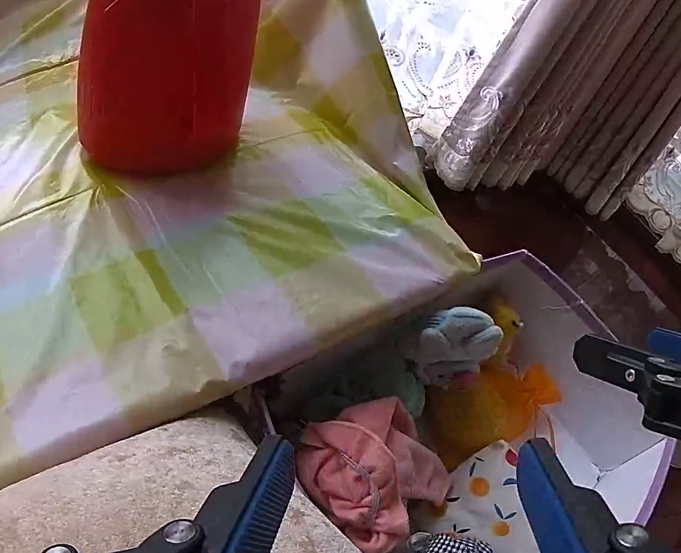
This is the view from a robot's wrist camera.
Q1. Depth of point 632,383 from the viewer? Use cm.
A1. I'd estimate 15.0 cm.

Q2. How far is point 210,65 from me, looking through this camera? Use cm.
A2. 22.8 cm, roughly.

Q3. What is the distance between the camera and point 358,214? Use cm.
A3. The depth is 32.6 cm.

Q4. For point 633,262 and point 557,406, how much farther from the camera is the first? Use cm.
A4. Approximately 127.8 cm.

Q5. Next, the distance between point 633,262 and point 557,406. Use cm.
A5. My estimate is 167.4 cm.

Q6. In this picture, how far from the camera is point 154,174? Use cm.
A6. Around 30.1 cm.

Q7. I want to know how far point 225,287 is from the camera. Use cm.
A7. Close to 25.5 cm.

